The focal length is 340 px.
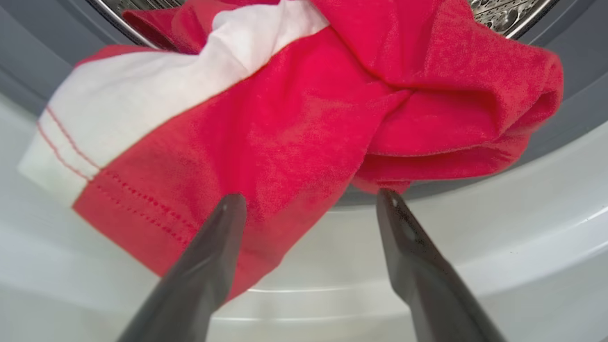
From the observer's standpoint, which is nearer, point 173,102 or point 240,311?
point 173,102

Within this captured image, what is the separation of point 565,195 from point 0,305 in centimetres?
29.6

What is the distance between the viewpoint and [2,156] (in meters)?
0.13

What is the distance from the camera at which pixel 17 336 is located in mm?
194

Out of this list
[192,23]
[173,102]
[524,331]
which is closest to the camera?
[173,102]

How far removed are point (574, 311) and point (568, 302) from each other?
0.02 meters

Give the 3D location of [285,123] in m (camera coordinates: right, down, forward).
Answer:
(-0.007, -0.016, 0.113)

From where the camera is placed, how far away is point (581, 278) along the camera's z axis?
8.29 inches

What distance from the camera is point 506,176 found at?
0.564 feet

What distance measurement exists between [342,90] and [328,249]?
0.10 metres

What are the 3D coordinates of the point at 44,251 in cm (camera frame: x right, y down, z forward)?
(-12.3, 3.8, 16.6)

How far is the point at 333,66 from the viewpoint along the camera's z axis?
0.433ft

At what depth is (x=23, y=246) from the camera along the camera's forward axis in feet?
0.53

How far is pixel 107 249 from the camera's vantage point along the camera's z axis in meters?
0.18

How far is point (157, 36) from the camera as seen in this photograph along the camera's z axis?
18.5 centimetres

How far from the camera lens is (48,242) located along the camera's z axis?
0.17 metres

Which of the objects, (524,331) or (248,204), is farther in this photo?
(524,331)

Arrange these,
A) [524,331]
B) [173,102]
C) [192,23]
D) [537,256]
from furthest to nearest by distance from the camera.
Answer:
1. [524,331]
2. [537,256]
3. [192,23]
4. [173,102]

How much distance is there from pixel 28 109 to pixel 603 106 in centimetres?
23.0

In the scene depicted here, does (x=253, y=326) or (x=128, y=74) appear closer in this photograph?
(x=128, y=74)

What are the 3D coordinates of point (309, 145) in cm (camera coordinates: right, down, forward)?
(0.1, -0.8, 10.9)

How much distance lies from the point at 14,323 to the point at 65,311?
0.101 ft

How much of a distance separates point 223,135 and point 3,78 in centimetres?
7.8
